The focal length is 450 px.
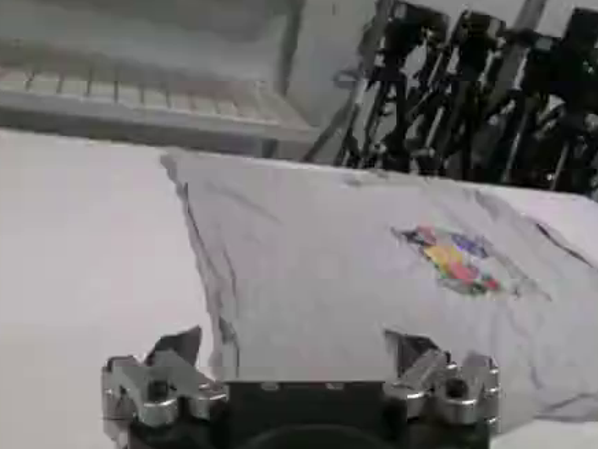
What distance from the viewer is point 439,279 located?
0.518m

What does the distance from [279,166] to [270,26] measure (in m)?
0.804

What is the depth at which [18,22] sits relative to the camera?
1093 millimetres

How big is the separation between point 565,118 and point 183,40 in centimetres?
125.7

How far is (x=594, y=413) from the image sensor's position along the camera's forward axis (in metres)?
0.386

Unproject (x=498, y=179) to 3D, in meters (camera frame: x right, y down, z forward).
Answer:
(0.655, -0.149, 1.545)

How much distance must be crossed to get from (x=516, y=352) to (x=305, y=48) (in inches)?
45.80

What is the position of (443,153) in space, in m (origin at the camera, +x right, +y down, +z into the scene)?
(0.461, -0.228, 1.493)

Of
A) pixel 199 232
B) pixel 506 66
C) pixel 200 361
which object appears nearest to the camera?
pixel 200 361

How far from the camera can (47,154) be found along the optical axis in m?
0.530

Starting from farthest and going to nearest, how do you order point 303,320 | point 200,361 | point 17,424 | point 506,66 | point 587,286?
point 506,66 → point 587,286 → point 303,320 → point 200,361 → point 17,424

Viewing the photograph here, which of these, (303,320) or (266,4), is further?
(266,4)

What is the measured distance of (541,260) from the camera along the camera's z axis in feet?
2.084

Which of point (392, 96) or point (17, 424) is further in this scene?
point (392, 96)

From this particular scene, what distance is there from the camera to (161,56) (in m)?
1.259

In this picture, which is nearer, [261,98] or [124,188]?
[124,188]

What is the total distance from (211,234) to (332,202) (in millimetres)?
210

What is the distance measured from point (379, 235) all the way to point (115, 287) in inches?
13.03

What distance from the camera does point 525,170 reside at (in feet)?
5.162

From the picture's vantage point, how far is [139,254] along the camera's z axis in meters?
0.413

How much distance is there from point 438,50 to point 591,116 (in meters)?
0.790

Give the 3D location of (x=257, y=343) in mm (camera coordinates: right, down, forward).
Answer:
(-33, 93, 350)

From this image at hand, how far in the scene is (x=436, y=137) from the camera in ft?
4.828
